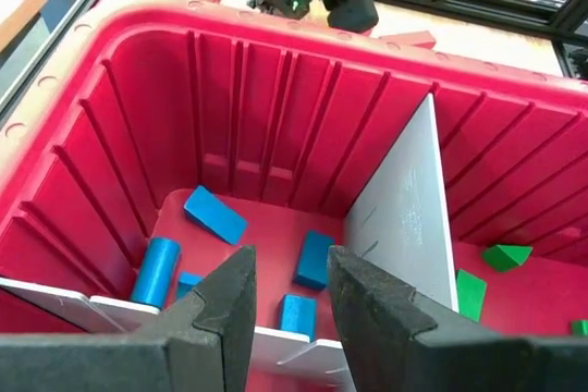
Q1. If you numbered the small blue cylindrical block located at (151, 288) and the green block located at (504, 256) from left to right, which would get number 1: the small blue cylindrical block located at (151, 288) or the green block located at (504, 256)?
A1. the small blue cylindrical block

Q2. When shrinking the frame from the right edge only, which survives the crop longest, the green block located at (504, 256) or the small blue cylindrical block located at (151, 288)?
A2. the small blue cylindrical block

